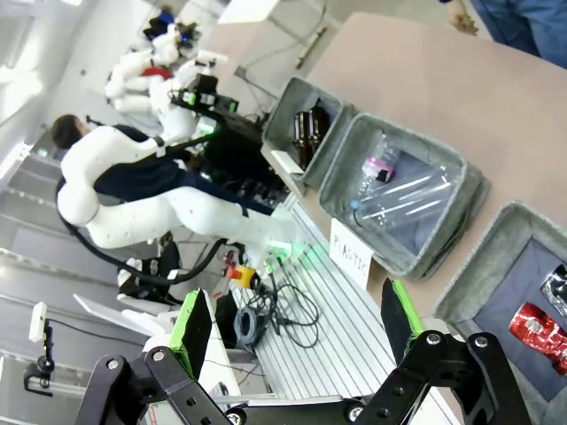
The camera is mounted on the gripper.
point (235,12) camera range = 2119 mm.
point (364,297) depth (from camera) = 788 mm.
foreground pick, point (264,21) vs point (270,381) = Point (270,381).
